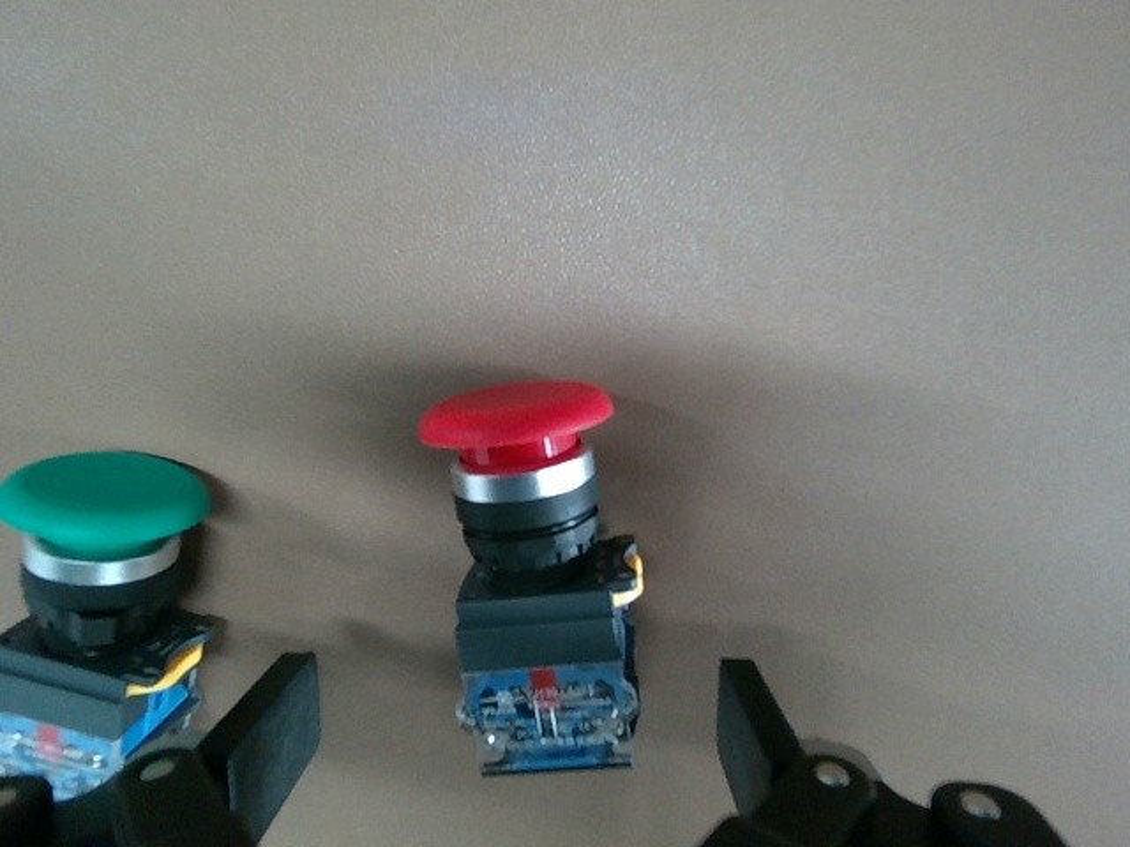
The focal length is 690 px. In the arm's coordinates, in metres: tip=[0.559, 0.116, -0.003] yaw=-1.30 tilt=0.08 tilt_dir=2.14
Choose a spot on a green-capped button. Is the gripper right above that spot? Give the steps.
Green-capped button: at (99, 507)
Going straight down, the gripper lands at: (524, 674)
Gap right in the image ≈ -0.082 m
Gap up in the image ≈ 0.048 m
Image right, in the arm's axes = (cos(yaw), sin(yaw)) = (cos(-1.30), sin(-1.30)) = (0.267, -0.964)
Image up, in the arm's axes = (-sin(yaw), cos(yaw)) = (0.964, 0.267)
Move = gap right · image right + gap up · image up = -0.082 · (0.267, -0.964) + 0.048 · (0.964, 0.267) = (0.024, 0.092) m
Goal = tip + move = (0.559, 0.116) + (0.024, 0.092) = (0.583, 0.208) m
Distance to move = √(0.024² + 0.092²) = 0.095 m
Lined up (within 0.02 m)? 0.095 ≥ 0.02, so no
